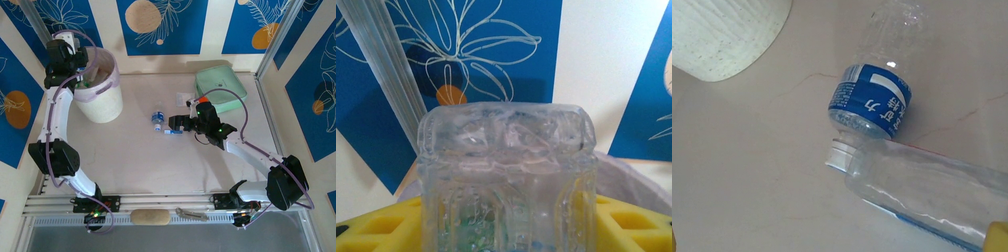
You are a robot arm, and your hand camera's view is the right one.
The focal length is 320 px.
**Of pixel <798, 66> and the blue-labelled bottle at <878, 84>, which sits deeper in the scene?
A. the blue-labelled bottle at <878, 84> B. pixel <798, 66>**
B

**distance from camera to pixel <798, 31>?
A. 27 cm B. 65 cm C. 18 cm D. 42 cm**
D

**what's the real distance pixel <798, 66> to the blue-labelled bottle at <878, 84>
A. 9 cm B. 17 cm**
B

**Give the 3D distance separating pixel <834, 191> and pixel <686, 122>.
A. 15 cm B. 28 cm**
B

